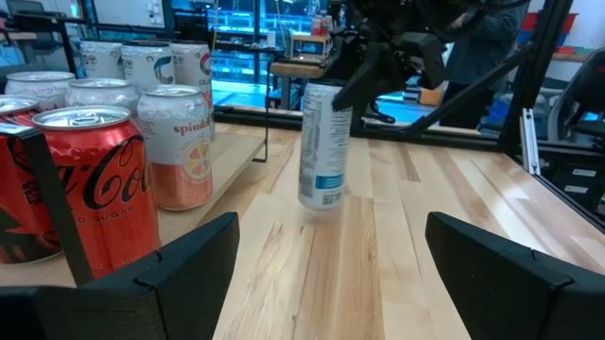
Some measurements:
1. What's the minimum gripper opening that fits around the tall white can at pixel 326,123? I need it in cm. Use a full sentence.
In reality, the tall white can at pixel 326,123 is 5.3 cm wide.
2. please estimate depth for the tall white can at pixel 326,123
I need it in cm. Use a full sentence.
The camera sees the tall white can at pixel 326,123 at a depth of 33.8 cm.
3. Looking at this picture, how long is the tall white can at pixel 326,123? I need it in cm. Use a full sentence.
Measured end to end, the tall white can at pixel 326,123 is approximately 15.1 cm.
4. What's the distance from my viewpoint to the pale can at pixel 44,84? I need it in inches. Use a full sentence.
The distance from the camera to the pale can at pixel 44,84 is 11.3 in.
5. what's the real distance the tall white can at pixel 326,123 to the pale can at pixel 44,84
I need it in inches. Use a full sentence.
The Euclidean distance from the tall white can at pixel 326,123 to the pale can at pixel 44,84 measures 10.9 in.
